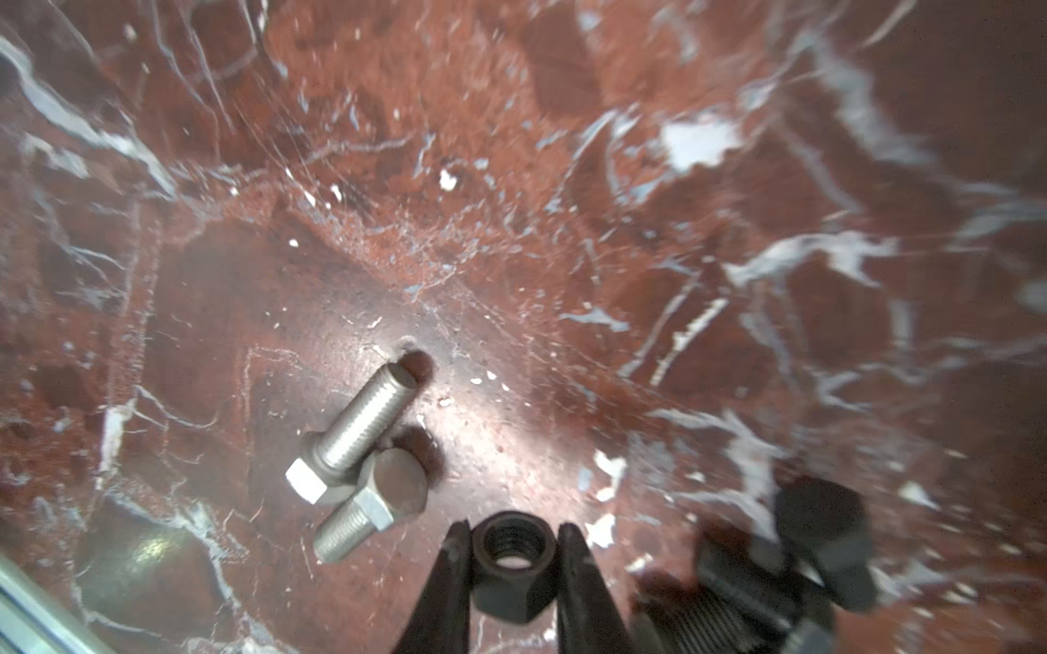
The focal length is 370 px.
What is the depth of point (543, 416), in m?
0.130
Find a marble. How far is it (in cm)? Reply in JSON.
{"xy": [689, 223], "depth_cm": 11.2}
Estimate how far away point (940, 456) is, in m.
0.108
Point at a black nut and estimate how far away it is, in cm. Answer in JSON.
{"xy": [514, 591], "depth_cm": 8.0}
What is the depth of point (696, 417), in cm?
12.0
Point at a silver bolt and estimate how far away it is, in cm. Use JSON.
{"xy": [387, 500], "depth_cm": 12.1}
